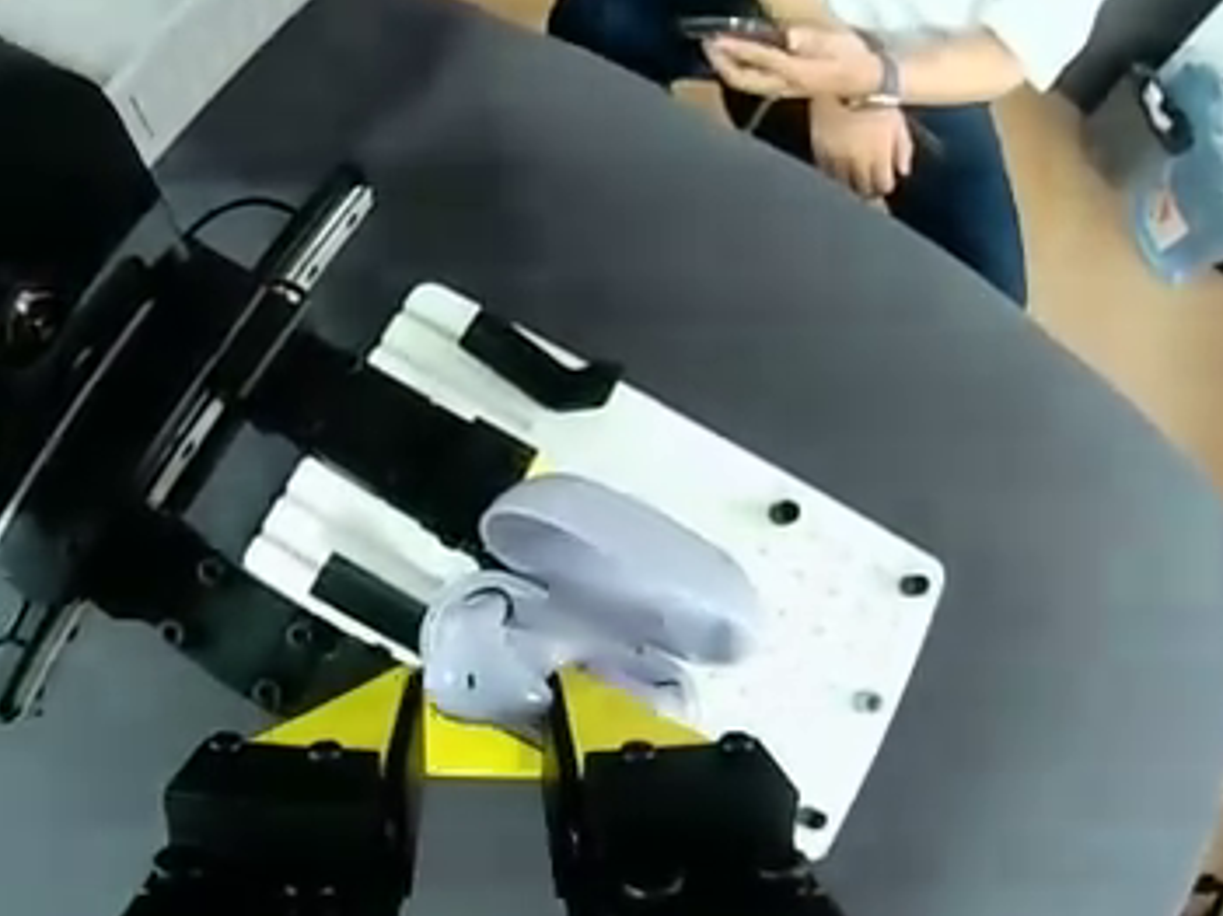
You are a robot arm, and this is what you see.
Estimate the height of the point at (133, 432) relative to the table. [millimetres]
approx. 199 mm
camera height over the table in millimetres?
approx. 321 mm
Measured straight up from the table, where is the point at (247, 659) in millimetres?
approx. 190 mm
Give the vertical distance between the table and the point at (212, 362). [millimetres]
approx. 197 mm
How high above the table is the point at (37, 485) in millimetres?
approx. 202 mm
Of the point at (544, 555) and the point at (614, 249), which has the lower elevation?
the point at (614, 249)
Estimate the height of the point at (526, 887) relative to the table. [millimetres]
approx. 0 mm
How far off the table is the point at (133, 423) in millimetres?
approx. 199 mm
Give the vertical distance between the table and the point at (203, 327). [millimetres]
approx. 198 mm
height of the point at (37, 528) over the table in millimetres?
approx. 201 mm
